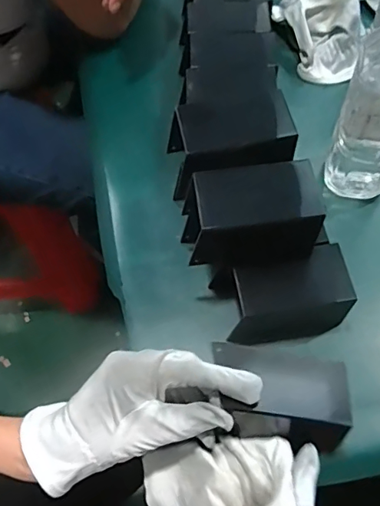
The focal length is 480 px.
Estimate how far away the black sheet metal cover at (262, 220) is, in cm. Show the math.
Opposite edges: (188, 215), (325, 214)
Physical size: about 11.1 cm
Size in pixels = sqrt((325 - 188)^2 + (215 - 214)^2) = 137 px
Distance = focal length * physical size / size in pixels = 480 * 11.1 / 137 = 38.9 cm
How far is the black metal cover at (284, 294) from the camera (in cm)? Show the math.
Opposite edges: (228, 336), (356, 300)
Physical size: about 11.4 cm
Size in pixels = sqrt((356 - 228)^2 + (336 - 300)^2) = 133 px
Distance = focal length * physical size / size in pixels = 480 * 11.4 / 133 = 41.1 cm
